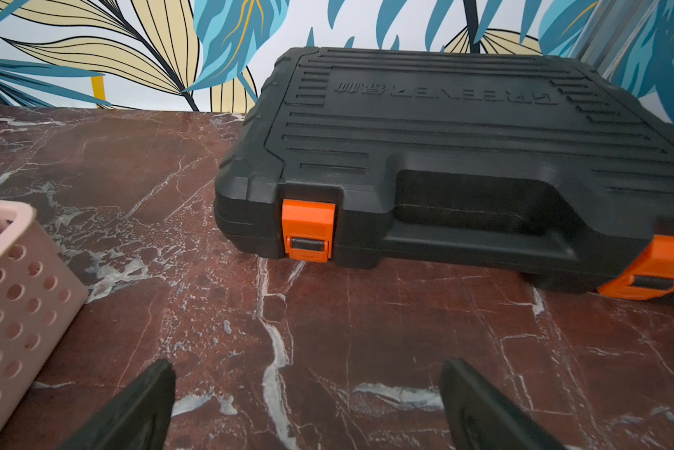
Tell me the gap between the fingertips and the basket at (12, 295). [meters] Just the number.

0.175

